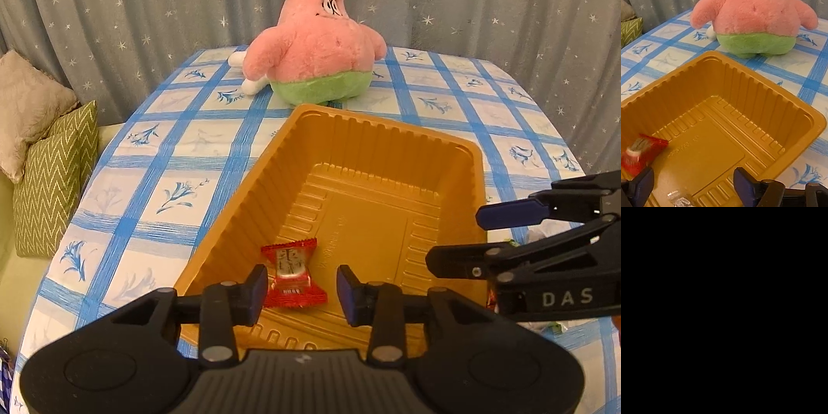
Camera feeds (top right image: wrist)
How wide should I open the fingers to get around the red snack located at x=642, y=152 (centimeters)? Digits only.
3.7
Please determine how far apart the pink plush located at x=753, y=12 and the red snack located at x=642, y=152 are. (Unit: centimeters) Digits only.
27.5
What's the camera's distance to the pink plush located at x=753, y=12 (centimeters)? Digits only.
29.9
From where this photo was taken, how far away is the red snack located at x=642, y=152 (centimeters)? Digits only.
26.7
